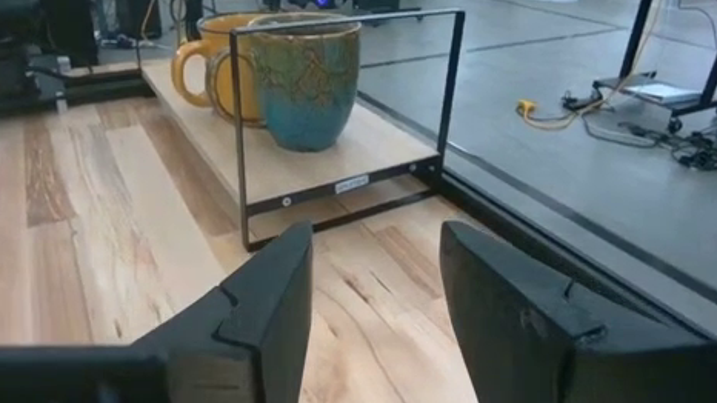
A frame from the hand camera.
the speckled olive-and-teal glazed mug offset from the gripper tips along pointing direction ... 32cm
finger-to-shelf board at [374, 148] gap ... 38cm
L/R of the speckled olive-and-teal glazed mug w.r.t. gripper ... left
sideways offset of the black frame bar at [425, 168] from fingertips ... right by 9cm
